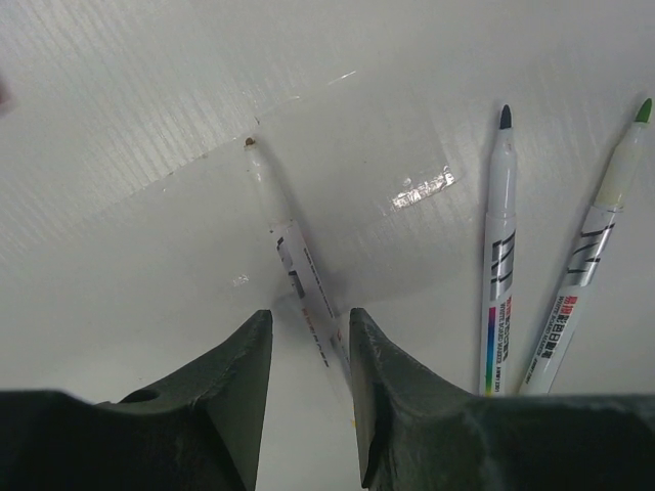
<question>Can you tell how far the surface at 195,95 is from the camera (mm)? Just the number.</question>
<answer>123</answer>
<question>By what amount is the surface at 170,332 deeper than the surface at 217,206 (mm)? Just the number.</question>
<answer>23</answer>
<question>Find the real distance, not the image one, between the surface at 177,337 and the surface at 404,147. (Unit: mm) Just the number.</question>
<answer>115</answer>
